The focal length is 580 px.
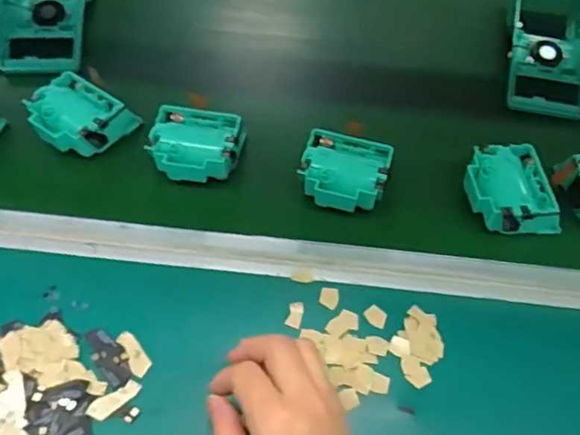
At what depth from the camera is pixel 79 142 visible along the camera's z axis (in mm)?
522

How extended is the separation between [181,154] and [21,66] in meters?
0.239

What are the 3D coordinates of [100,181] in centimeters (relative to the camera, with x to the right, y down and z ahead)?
(-17.4, -3.3, 54.3)

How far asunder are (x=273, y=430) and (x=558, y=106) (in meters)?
0.447

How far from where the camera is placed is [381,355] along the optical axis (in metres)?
0.442

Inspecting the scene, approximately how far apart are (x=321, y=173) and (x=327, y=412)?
217 millimetres

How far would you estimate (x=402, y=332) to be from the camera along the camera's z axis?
0.452 metres

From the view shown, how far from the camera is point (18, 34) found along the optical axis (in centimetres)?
62.8

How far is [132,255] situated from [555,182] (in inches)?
14.33

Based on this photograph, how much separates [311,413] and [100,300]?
206 millimetres

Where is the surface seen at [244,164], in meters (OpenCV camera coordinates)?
(-0.043, -0.050, 0.550)

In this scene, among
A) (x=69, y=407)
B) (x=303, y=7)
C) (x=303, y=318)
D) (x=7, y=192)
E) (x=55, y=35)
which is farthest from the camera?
(x=303, y=7)

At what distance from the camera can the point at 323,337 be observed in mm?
448

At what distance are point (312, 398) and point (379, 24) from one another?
58.8 centimetres

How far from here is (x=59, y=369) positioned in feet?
1.393

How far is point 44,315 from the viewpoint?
0.451 m

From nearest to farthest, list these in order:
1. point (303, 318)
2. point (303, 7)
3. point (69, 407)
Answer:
point (69, 407) → point (303, 318) → point (303, 7)

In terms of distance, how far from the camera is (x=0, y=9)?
0.642 meters

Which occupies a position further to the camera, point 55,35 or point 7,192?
point 55,35

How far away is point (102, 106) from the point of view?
542 mm

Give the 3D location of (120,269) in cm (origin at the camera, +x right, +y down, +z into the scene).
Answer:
(-13.7, 4.2, 47.9)

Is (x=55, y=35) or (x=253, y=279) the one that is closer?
(x=253, y=279)
